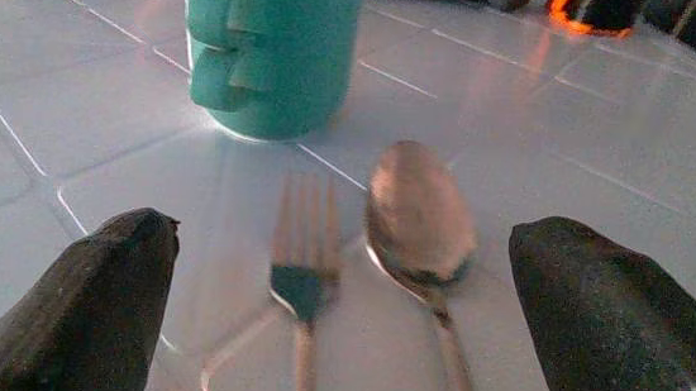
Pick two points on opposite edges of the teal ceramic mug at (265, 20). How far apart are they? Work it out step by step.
True span ≈ 7.3 cm
Edges: (185, 12), (356, 31)
Span in pixels = √((356 - 185)² + (31 - 12)²) = 172 px
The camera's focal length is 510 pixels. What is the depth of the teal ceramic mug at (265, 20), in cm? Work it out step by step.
Depth = focal length · true span / span in pixels = 510 · 7.3 / 172 = 21.6 cm
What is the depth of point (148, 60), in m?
0.315
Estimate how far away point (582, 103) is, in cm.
31.8
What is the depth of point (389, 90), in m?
0.307
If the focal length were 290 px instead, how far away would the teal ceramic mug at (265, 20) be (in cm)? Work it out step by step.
Depth = focal length · true span / span in pixels = 290 · 7.3 / 172 = 12.3 cm
